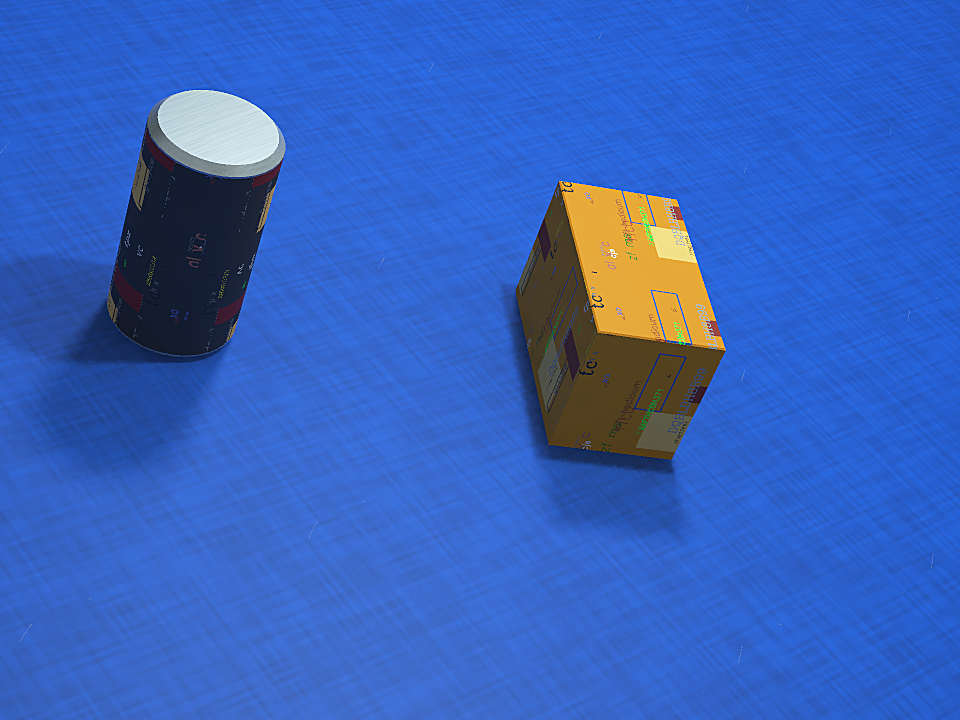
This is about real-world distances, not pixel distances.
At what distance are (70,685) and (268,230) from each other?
13.36 inches

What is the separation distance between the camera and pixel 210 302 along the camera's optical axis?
959 millimetres

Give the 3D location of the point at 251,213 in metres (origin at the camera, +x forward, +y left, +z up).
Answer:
(0.931, 0.108, 0.069)

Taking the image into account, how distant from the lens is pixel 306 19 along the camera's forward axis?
4.106ft

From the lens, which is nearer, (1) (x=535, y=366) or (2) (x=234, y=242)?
(2) (x=234, y=242)

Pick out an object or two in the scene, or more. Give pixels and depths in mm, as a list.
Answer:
- can [194, 222]: 922 mm

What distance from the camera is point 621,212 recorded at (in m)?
1.047

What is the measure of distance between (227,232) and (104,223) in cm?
13.9

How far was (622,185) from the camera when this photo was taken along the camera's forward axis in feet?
3.988

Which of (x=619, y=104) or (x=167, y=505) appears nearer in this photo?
(x=167, y=505)

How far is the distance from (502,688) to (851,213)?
51.0 cm

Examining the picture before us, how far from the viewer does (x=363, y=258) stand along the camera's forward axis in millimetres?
1086

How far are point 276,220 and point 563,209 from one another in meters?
0.164

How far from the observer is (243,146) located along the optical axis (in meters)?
0.920

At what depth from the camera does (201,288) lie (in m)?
0.950

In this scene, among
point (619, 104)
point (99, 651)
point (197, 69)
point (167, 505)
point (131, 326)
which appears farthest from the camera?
point (619, 104)

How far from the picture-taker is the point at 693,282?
101.9cm

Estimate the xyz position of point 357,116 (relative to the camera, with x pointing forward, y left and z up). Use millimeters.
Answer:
(1187, 74, 147)
